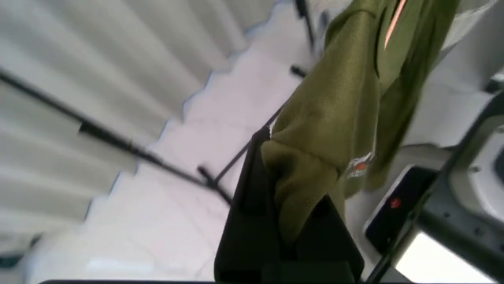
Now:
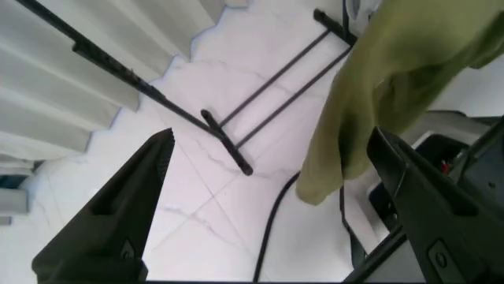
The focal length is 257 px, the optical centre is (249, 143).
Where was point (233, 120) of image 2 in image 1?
[229, 172]
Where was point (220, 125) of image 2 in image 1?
[216, 179]
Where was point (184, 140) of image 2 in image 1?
[184, 199]
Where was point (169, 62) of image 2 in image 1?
[164, 126]
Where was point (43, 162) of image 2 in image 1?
[41, 236]
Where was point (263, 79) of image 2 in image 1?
[252, 131]
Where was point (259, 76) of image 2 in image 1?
[248, 130]
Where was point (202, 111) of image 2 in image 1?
[198, 168]
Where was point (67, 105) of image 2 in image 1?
[68, 177]
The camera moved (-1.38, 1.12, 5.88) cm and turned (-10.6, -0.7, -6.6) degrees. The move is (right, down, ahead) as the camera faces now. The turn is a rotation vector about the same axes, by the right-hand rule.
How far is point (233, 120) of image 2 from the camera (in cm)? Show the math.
In image 1: (229, 172)
Lens distortion: small
With the camera's turn undone = (229, 172) rotated by (10.6, 0.7, 6.6) degrees = (232, 122)
Shift in y = 122 - 120 = 2 px, too small to triangulate
Estimated depth ≈ 121.0 cm
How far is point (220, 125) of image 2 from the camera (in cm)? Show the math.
In image 1: (216, 179)
Lens distortion: small
With the camera's turn undone = (216, 179) rotated by (10.6, 0.7, 6.6) degrees = (218, 127)
Shift in x = 218 - 220 = -2 px, too small to triangulate
Estimated depth ≈ 122.0 cm
